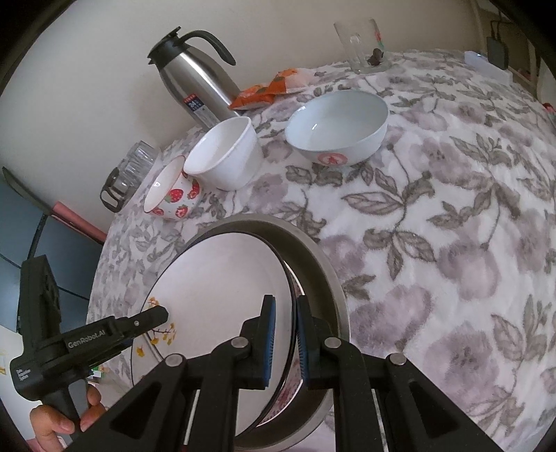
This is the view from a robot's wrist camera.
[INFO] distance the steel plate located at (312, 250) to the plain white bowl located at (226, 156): 15.8 centimetres
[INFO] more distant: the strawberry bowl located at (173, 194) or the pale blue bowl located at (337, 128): the strawberry bowl
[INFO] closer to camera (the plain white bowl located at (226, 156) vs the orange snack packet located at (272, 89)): the plain white bowl
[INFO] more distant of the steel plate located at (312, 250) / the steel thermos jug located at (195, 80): the steel thermos jug
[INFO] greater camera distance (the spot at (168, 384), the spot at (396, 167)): the spot at (396, 167)
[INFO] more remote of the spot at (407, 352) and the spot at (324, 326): the spot at (407, 352)
